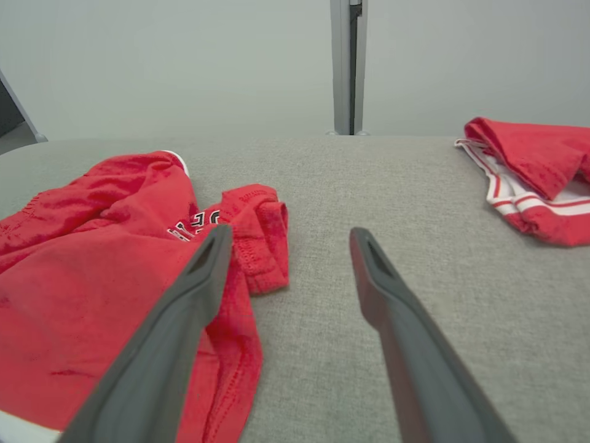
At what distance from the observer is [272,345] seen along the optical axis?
174 mm

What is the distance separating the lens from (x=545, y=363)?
0.15m

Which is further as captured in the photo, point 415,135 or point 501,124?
point 415,135

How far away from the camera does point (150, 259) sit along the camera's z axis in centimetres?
17.4

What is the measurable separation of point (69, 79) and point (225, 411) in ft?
3.27

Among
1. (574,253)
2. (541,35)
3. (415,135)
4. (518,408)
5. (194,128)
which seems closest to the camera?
(518,408)

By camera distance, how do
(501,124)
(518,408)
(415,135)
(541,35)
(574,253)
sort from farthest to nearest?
(415,135) > (541,35) > (501,124) > (574,253) > (518,408)

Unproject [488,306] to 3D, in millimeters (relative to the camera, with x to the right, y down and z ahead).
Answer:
(116, 51, 178)

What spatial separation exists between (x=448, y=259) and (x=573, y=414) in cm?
10.0

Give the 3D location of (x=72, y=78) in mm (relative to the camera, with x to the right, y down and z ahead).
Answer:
(-604, -389, 793)

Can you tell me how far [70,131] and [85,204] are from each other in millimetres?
877

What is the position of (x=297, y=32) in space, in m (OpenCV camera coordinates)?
(0.006, -0.374, 0.585)

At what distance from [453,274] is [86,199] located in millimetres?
299

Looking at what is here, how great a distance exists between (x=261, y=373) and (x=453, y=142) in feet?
1.11

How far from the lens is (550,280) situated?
187mm

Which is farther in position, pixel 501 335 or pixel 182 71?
pixel 182 71

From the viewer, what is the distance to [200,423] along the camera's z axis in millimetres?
145

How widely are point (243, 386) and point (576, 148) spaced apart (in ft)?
1.03

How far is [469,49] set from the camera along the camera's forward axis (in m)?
0.53

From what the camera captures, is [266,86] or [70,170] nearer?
[70,170]

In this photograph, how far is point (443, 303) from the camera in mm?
182

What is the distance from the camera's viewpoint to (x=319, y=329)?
0.18m

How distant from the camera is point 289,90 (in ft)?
2.17
